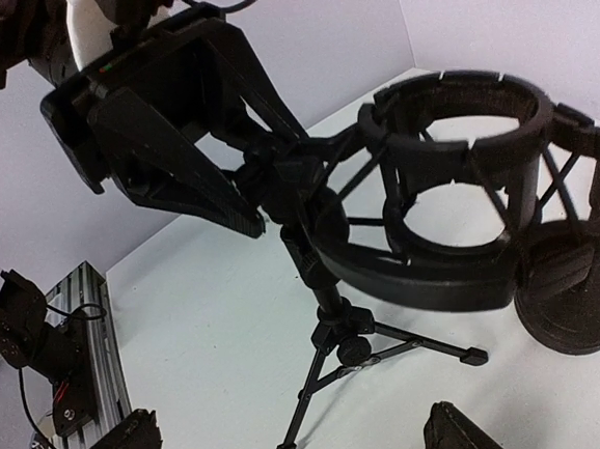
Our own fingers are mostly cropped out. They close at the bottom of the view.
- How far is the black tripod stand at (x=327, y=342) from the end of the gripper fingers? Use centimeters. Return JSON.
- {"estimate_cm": 13.4}
